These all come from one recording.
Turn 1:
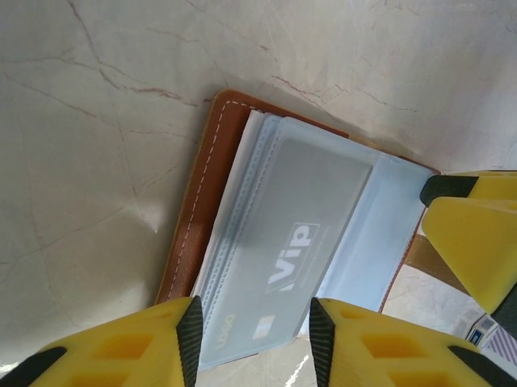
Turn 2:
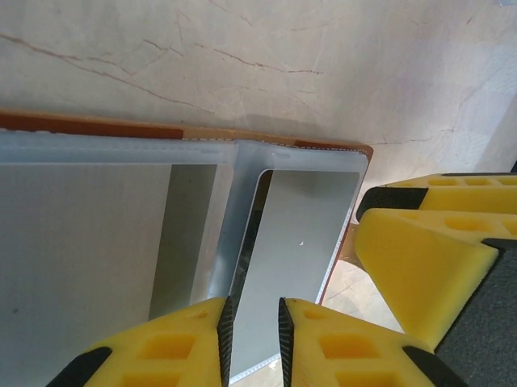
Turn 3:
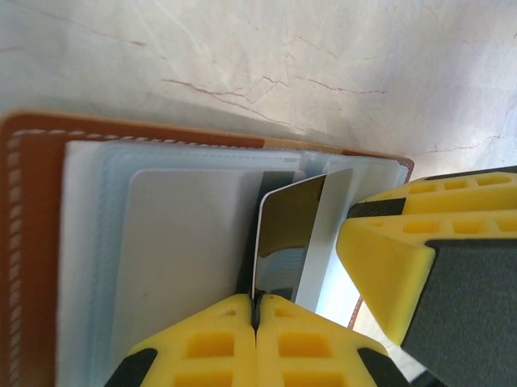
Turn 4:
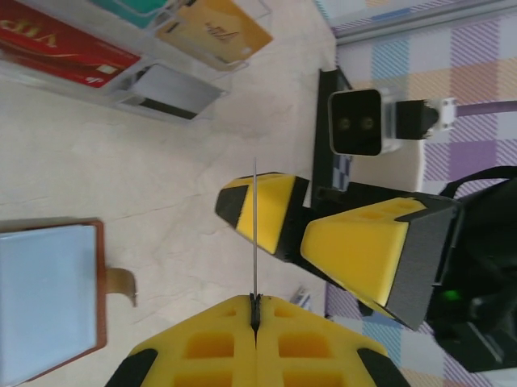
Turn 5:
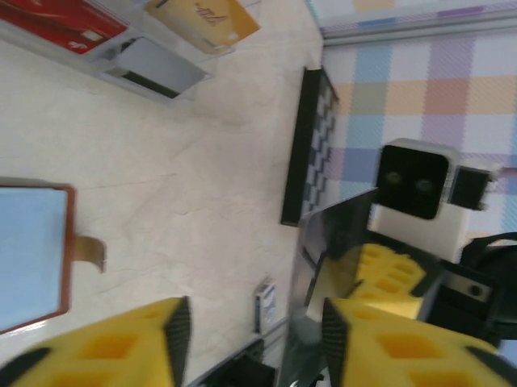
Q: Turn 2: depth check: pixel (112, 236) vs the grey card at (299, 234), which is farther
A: grey card at (299, 234)
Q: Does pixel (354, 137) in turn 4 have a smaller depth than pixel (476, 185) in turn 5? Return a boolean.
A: False
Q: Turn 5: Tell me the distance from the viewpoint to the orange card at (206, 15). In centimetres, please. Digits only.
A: 26.4
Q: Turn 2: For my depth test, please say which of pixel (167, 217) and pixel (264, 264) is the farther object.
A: pixel (264, 264)
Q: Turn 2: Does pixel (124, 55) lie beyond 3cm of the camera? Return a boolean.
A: True
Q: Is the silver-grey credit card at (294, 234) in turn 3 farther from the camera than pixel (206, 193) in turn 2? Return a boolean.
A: True
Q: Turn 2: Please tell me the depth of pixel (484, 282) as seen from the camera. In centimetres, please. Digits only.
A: 7.3
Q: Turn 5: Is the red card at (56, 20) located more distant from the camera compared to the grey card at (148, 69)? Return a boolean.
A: False
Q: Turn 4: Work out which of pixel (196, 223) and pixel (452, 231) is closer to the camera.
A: pixel (452, 231)
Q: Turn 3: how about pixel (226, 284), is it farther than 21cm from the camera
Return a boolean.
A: False
